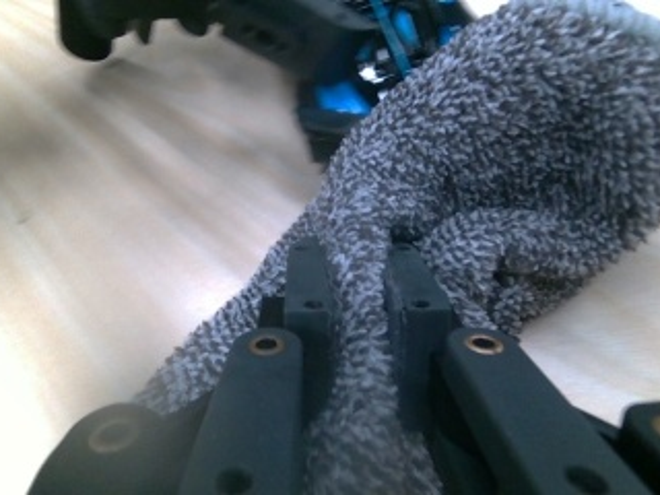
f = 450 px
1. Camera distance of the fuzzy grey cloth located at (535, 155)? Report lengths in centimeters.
9.2 cm
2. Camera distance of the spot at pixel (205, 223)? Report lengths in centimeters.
15.4 cm
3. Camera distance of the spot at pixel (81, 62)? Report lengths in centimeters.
21.8 cm
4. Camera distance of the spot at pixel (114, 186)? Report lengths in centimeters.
17.0 cm
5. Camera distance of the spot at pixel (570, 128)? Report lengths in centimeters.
8.8 cm
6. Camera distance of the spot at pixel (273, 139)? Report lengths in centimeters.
16.9 cm
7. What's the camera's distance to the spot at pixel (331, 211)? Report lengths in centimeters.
9.7 cm
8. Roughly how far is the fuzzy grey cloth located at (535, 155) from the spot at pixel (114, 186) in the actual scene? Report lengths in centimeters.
14.8 cm
